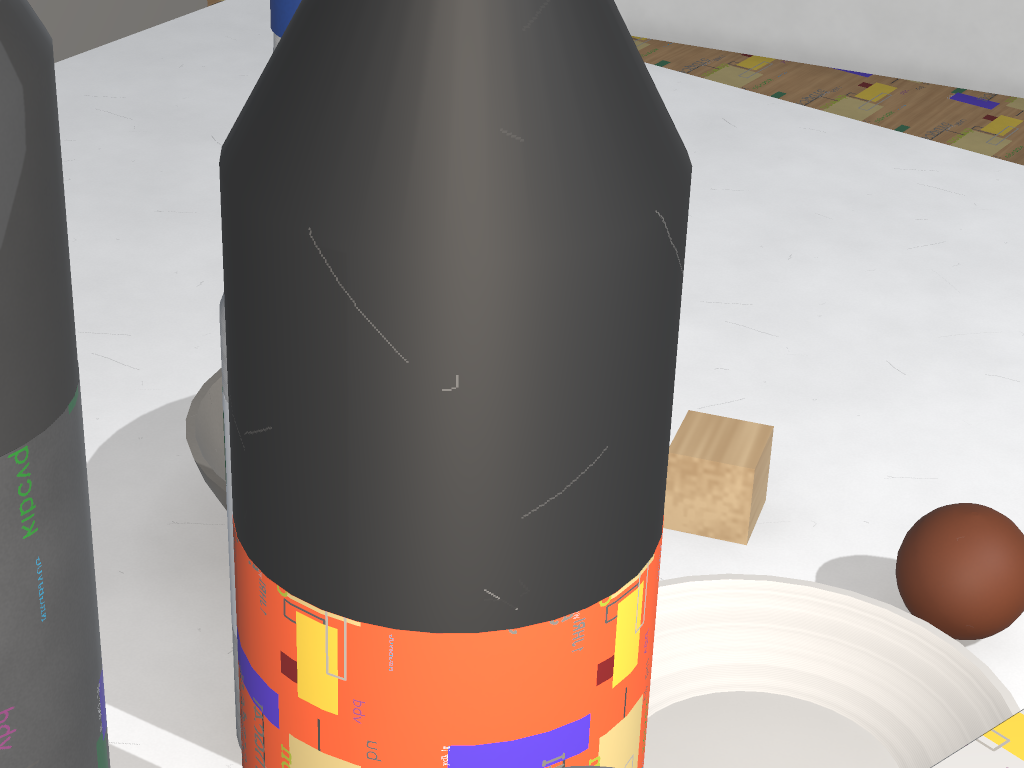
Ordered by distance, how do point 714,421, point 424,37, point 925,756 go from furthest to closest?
point 714,421 > point 925,756 > point 424,37

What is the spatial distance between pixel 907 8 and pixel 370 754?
2670 mm

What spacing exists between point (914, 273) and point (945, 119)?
2042 mm

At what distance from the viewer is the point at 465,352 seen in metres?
0.358

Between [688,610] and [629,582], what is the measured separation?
23.0 cm

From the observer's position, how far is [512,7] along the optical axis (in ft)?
1.147

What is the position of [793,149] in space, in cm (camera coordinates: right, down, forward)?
(13.5, -11.3, 99.7)

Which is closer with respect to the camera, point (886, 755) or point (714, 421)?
point (886, 755)

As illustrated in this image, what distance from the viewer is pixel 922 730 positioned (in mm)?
598

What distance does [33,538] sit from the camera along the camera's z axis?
0.452m

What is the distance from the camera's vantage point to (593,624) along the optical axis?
0.399 m

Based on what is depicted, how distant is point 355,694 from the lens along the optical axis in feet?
1.304

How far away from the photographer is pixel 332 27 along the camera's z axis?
357 mm

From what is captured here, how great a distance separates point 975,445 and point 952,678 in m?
0.173

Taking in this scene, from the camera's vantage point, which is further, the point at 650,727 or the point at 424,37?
the point at 650,727

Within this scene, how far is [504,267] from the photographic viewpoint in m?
0.351

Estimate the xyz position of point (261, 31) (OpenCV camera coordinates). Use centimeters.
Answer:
(-13.5, -19.0, 111.6)
